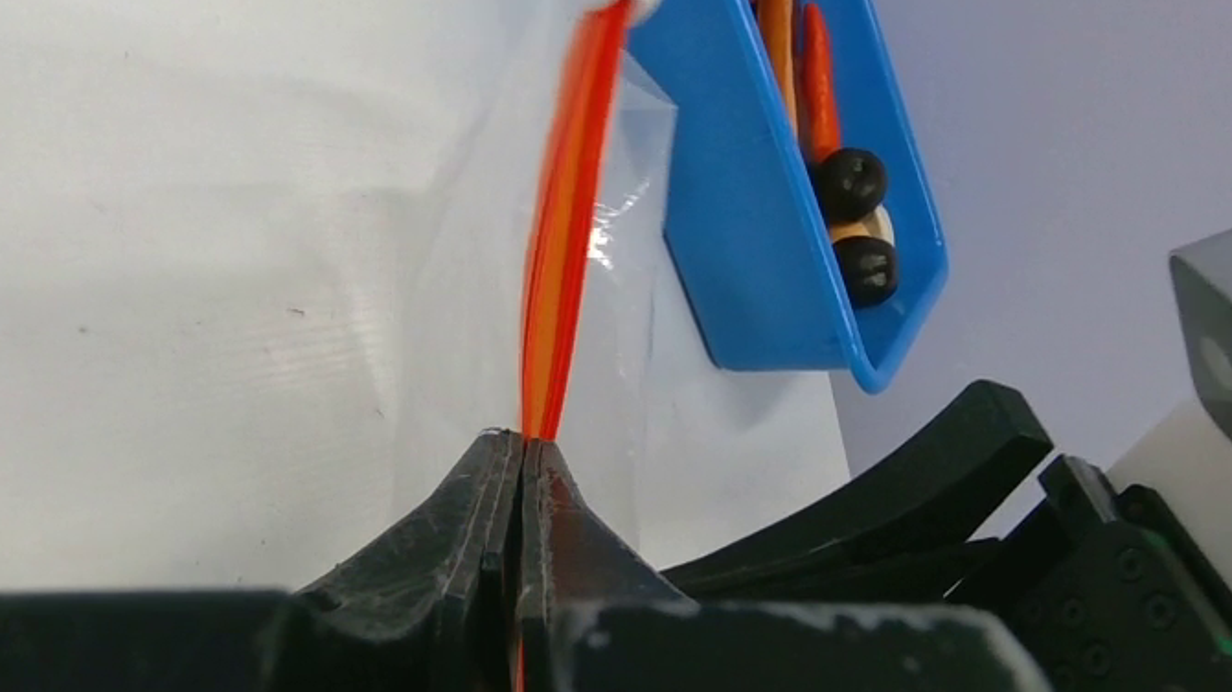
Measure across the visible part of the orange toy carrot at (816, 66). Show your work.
Physical size ≈ 14.1 cm
Opposite edges: (812, 2), (824, 156)
Apparent size = √((824 − 812)² + (156 − 2)²) = 154 px
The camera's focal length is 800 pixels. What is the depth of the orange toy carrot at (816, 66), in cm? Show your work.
Distance = focal length × physical size / apparent size = 800 × 14.1 / 154 = 73.2 cm
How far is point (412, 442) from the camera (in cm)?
39.8
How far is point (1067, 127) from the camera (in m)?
0.71
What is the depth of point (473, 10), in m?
0.49
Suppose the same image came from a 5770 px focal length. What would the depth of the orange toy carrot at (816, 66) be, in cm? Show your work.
Distance = focal length × physical size / apparent size = 5770 × 14.1 / 154 = 528.3 cm
